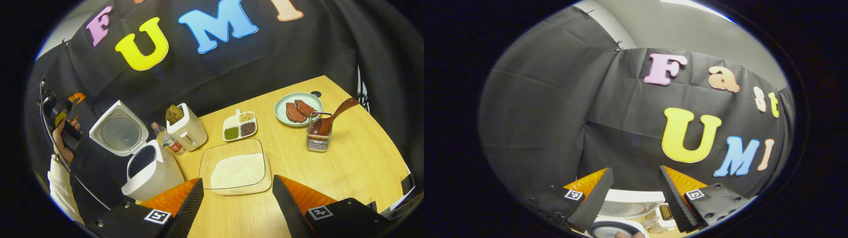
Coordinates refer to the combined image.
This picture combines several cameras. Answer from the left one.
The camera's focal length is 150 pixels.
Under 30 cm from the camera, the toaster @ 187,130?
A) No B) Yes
A
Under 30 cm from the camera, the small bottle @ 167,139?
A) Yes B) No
B
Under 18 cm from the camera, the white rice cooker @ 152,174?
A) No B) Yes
A
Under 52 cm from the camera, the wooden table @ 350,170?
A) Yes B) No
A
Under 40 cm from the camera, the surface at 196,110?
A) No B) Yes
A
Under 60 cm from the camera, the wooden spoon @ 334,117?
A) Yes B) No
A
